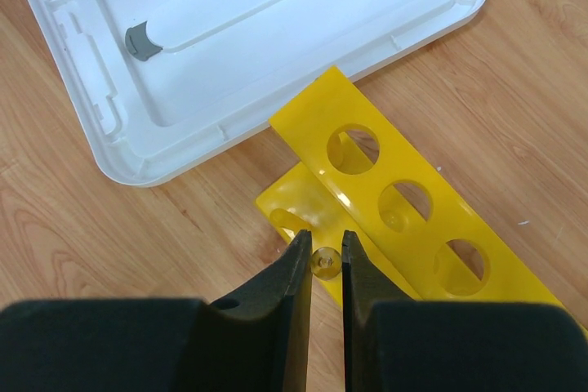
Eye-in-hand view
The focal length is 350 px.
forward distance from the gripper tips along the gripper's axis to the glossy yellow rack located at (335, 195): 1.1 centimetres
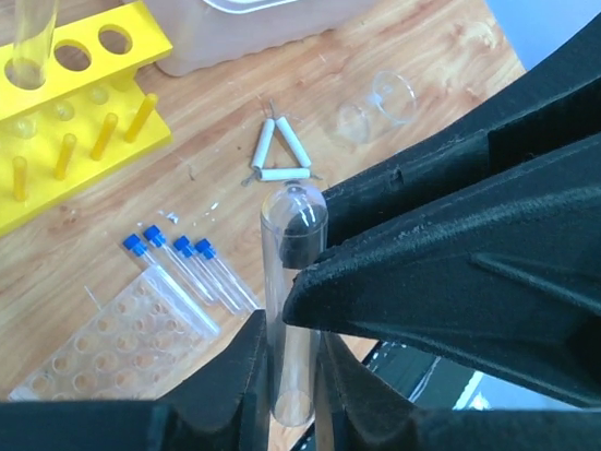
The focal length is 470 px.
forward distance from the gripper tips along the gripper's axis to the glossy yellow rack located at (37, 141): 21.1 centimetres
